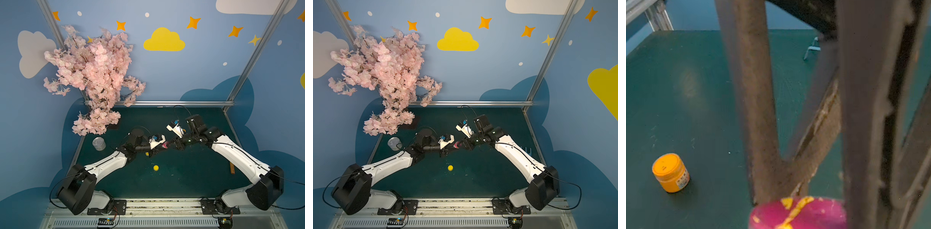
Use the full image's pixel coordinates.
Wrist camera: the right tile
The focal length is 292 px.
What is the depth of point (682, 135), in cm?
42.0
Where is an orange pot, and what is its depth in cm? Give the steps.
Pixel: (671, 172)
Opposite edges: (661, 156), (681, 190)
Size in pixels = sqrt((681 - 661)^2 + (190 - 156)^2) = 39 px
Physical size: about 4.5 cm
Depth = focal length * physical size / size in pixels = 292 * 4.5 / 39 = 33.7 cm
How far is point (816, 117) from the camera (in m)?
0.106
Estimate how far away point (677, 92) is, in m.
0.493
